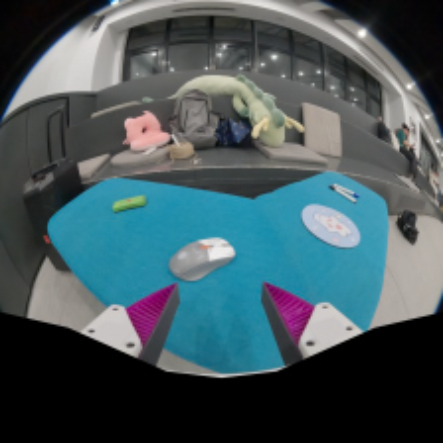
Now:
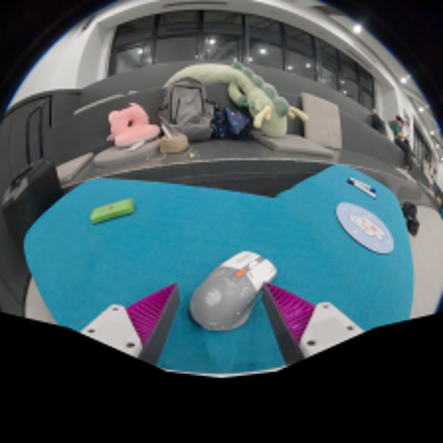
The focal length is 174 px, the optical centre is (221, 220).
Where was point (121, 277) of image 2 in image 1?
[134, 245]
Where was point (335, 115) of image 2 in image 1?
[335, 124]
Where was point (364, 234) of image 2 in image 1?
[325, 230]
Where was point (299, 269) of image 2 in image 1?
[253, 248]
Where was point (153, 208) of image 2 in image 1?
[160, 203]
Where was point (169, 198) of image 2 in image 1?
[172, 197]
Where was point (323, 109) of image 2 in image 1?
[323, 119]
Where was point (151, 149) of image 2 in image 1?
[161, 155]
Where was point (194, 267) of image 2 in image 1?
[182, 241]
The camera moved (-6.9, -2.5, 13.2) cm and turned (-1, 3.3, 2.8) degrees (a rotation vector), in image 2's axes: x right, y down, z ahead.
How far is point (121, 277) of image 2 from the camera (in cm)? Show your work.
Match in image 1: (134, 245)
Lens distortion: too large to triangulate
Depth by eye ~ 21.6 cm
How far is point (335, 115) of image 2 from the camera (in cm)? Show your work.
Match in image 1: (335, 124)
Lens distortion: too large to triangulate
Depth by eye ~ 109.3 cm
